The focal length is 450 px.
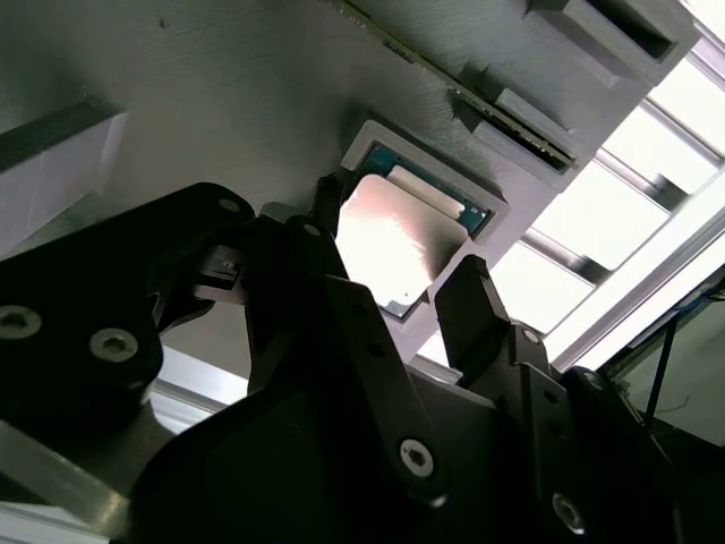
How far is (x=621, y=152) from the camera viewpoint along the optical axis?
159mm

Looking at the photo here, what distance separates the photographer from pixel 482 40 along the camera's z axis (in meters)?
0.13

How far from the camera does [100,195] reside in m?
0.16

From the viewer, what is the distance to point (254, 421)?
6.7 centimetres

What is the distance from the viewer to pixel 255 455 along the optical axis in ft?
0.20

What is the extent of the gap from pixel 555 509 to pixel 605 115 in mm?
129

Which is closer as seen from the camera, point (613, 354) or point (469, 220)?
point (469, 220)

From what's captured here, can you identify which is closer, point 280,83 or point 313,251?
point 313,251

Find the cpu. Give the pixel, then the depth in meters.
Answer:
(391, 244), 0.156 meters

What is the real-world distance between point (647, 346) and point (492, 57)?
1.20 m

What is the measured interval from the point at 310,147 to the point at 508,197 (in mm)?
72

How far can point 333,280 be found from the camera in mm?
95

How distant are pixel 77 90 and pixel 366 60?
93 millimetres

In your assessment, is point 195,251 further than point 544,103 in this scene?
No

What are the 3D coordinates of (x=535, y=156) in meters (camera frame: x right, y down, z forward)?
(0.051, -0.033, 0.130)

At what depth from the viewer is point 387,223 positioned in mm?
152

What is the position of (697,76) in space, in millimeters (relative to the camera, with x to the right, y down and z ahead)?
(110, -63, 145)

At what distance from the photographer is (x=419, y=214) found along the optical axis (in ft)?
0.49
